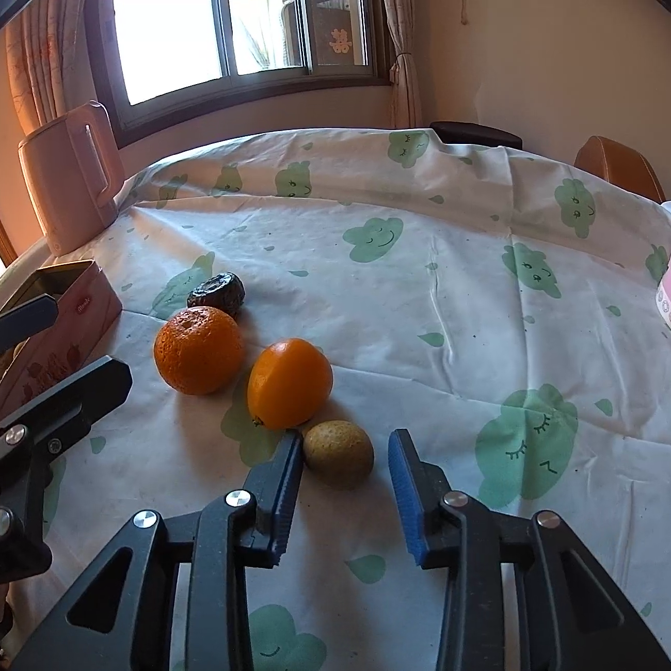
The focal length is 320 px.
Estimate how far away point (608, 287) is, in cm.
18.6
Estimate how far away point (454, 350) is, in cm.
15.6
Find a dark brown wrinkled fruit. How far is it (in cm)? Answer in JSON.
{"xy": [216, 292], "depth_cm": 17.0}
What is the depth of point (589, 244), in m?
0.213
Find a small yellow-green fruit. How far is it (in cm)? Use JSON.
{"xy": [338, 453], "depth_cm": 10.6}
